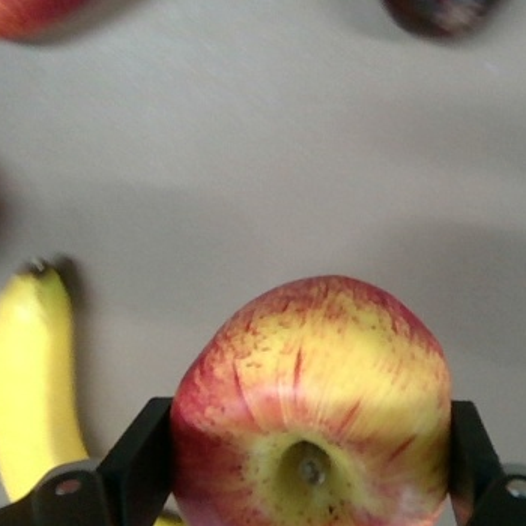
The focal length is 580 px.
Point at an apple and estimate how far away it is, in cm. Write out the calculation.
Position in the image: (310, 417)
Endpoints: (172, 425), (448, 425)
Apparent size = 448 − 172 = 276 px
True size ≈ 6.4 cm
Depth = focal length × true size / apparent size = 580 × 6.4 / 276 = 13.4 cm
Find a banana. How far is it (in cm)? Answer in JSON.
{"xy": [30, 353], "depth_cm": 29.4}
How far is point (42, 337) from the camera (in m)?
0.29
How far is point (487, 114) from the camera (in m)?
0.29
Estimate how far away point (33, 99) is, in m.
0.30
